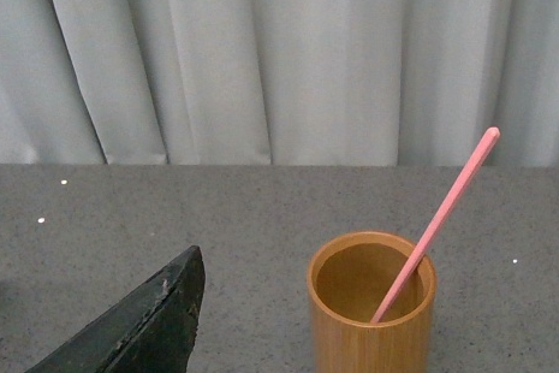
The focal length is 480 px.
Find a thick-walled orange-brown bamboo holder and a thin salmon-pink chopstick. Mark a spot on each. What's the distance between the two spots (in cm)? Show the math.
Thick-walled orange-brown bamboo holder: pixel (370, 365), depth ≈ 28.3 cm
Thin salmon-pink chopstick: pixel (491, 136), depth ≈ 28.5 cm
Offset in the image plane ≈ 15.4 cm
Depth offset = 28.5 - 28.3 = 0.2 cm
Straight-line distance = √(offset in the image plane² + depth offset²) = √(15.4² + 0.2²) = 15.4 cm
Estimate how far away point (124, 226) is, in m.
0.53
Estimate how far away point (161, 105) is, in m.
0.61
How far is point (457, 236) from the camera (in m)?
0.51
